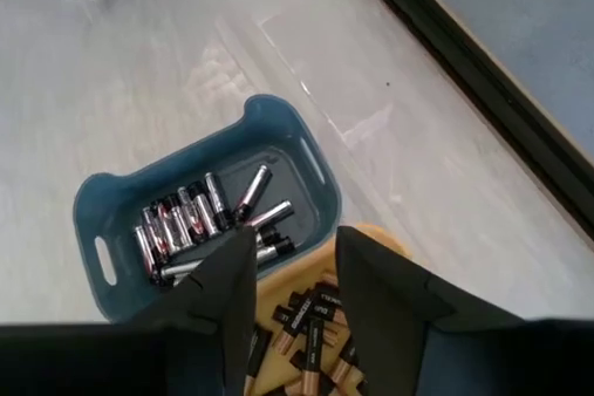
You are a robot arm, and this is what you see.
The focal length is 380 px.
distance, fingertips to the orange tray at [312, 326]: 14.6 centimetres.
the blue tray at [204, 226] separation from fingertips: 17.3 centimetres.
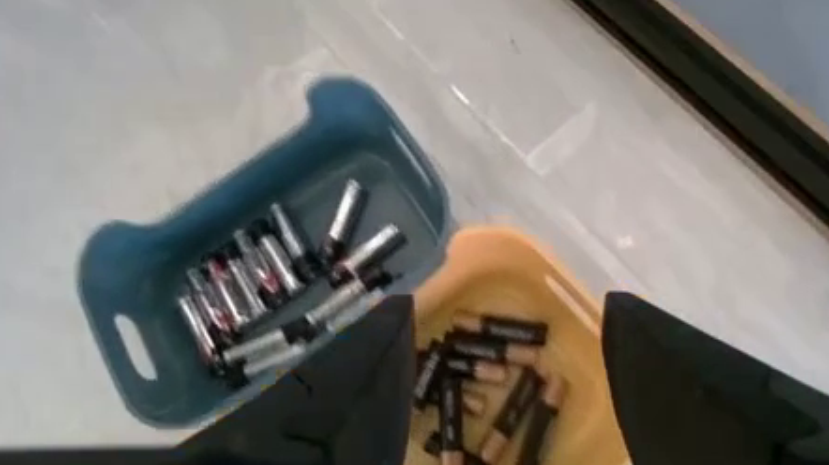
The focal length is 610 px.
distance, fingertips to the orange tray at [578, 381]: 17.0 centimetres.
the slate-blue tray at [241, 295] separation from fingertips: 22.5 centimetres.
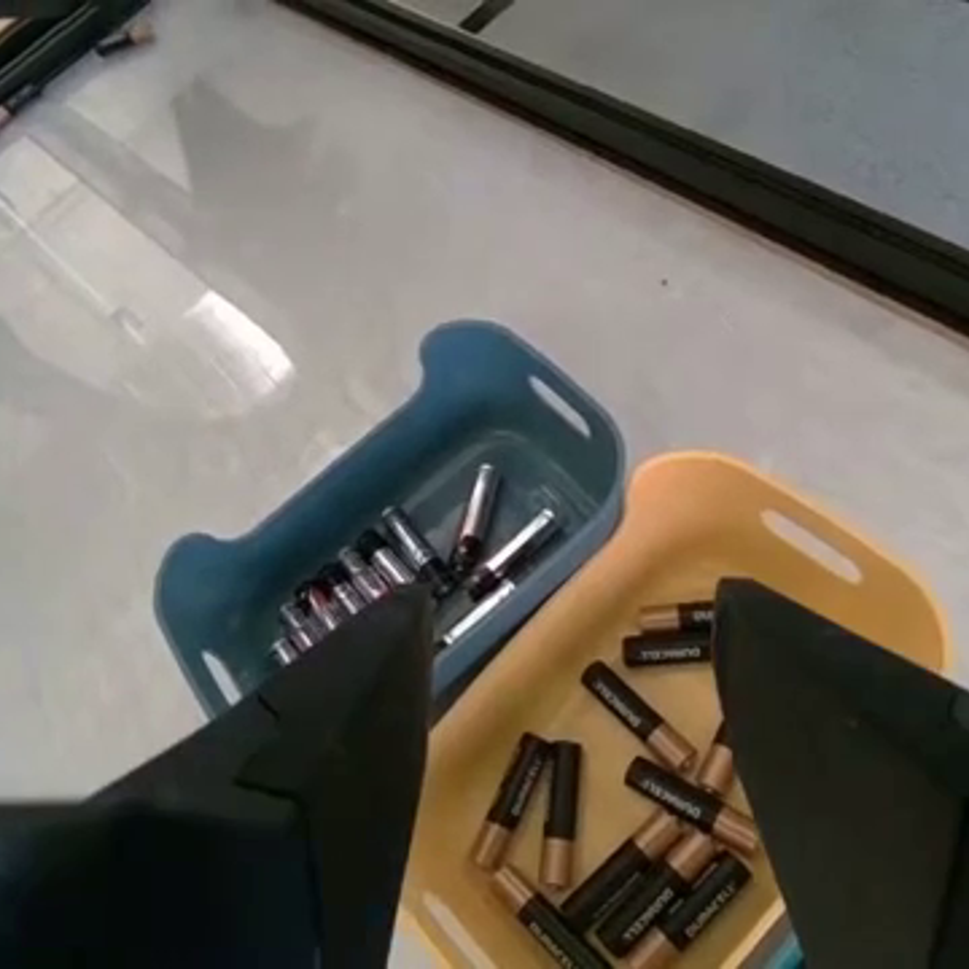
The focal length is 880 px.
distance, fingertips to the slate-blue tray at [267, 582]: 24.4 centimetres.
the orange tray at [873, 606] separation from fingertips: 17.0 centimetres.
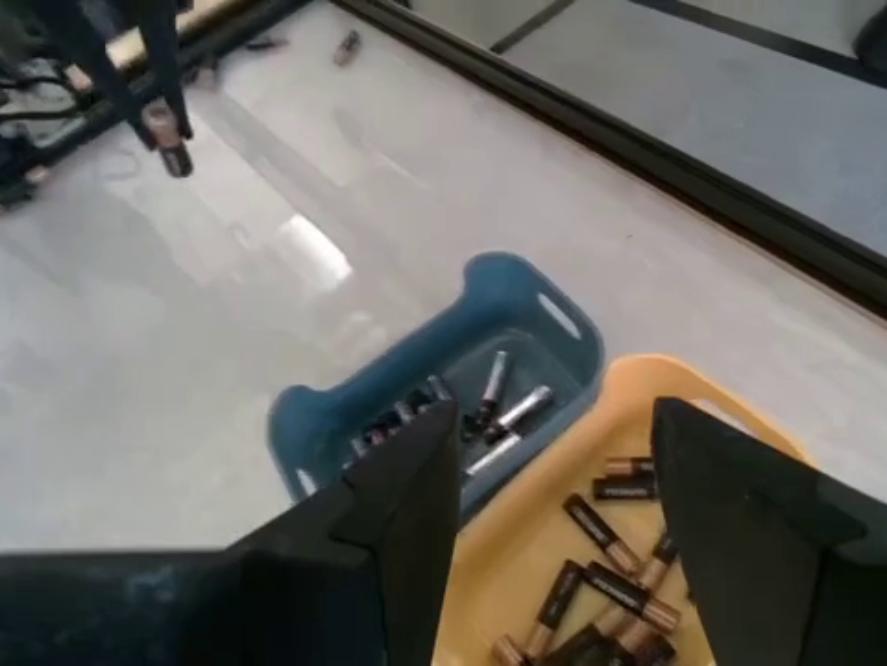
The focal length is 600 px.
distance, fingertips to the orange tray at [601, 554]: 18.6 centimetres.
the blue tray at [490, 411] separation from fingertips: 21.4 centimetres.
